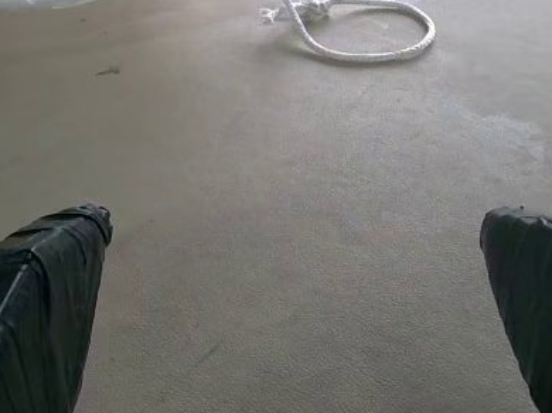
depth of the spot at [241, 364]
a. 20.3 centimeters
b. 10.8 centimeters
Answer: b.
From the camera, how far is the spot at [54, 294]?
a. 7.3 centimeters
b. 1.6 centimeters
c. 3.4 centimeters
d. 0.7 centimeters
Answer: a.
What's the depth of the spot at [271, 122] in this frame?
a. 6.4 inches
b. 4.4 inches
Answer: a.
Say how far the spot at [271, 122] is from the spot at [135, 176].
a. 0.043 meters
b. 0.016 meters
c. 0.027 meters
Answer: a.
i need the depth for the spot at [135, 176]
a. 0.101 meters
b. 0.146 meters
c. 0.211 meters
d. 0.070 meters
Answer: b.
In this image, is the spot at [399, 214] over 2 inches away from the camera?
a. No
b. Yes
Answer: b.
